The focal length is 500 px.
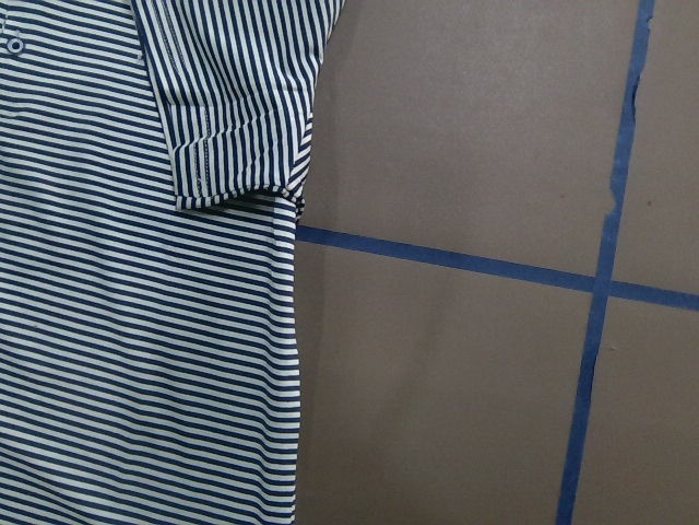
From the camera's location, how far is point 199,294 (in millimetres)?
308

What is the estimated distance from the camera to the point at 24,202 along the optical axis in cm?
31.4

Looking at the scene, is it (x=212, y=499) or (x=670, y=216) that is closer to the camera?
(x=212, y=499)

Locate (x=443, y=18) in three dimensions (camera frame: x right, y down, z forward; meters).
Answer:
(0.061, -0.158, 0.329)

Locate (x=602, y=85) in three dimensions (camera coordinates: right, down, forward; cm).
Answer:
(16.3, -11.3, 32.6)

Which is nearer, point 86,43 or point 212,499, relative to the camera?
point 212,499

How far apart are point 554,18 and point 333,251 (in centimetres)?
20.9

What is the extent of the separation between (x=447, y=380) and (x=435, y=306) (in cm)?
4.6

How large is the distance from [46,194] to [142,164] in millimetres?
62

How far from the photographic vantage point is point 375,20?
33.0 cm

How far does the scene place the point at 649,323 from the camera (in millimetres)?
318

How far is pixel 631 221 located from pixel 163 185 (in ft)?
0.973

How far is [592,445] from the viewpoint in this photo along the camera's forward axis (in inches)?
12.34

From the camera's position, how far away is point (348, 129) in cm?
32.5

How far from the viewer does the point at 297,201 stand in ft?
1.002

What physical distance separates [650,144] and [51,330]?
0.393 m

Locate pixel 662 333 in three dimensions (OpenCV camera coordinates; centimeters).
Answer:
(19.6, 4.5, 31.7)

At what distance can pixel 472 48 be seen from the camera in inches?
12.91

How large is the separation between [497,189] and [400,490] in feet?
0.648

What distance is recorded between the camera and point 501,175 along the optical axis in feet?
1.059
